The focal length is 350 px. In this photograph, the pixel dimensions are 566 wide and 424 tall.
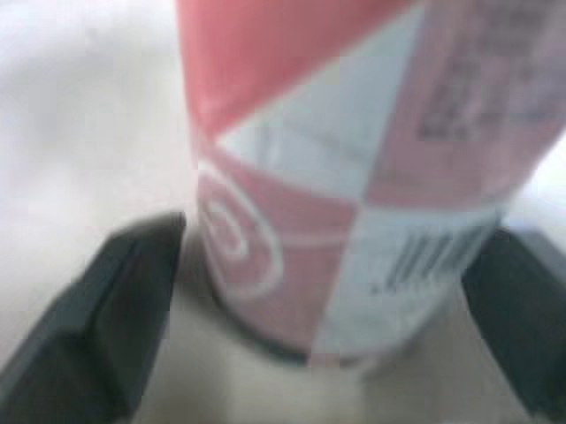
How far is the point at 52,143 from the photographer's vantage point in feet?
0.377

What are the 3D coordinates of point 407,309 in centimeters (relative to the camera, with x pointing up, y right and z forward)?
(-1.9, 2.4, 6.7)

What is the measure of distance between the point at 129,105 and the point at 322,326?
4.42 inches

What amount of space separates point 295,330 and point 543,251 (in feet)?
0.162

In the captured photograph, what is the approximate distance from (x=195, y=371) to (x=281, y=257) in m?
0.034

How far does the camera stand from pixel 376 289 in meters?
0.061

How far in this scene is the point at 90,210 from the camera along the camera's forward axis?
0.101 metres

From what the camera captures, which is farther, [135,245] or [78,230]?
[78,230]

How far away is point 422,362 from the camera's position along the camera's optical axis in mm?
77

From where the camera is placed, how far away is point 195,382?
72 millimetres

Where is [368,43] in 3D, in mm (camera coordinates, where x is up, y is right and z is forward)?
(24, 12, 49)

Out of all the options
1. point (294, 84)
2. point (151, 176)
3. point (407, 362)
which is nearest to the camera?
point (294, 84)

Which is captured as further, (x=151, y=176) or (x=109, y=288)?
(x=151, y=176)

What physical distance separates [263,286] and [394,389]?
0.037 metres

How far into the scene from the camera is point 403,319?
0.069 meters

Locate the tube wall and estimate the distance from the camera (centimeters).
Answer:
(355, 222), 5.8 centimeters

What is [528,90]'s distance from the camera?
6.1 centimetres

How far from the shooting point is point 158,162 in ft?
0.374
